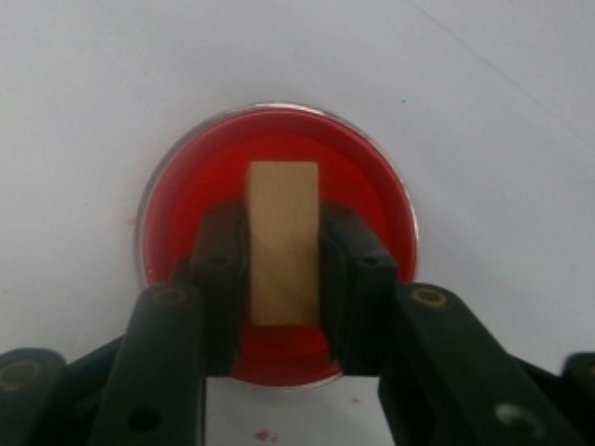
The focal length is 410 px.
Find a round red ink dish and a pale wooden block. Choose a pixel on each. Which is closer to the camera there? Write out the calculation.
Round red ink dish: pixel (175, 186), depth ~ 10.9 cm
Pale wooden block: pixel (281, 235), depth ~ 7.4 cm
Comparison: 7.4 < 10.9
Answer: pale wooden block
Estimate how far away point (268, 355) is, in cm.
11.0
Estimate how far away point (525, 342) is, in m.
0.133
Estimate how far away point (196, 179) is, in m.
0.110
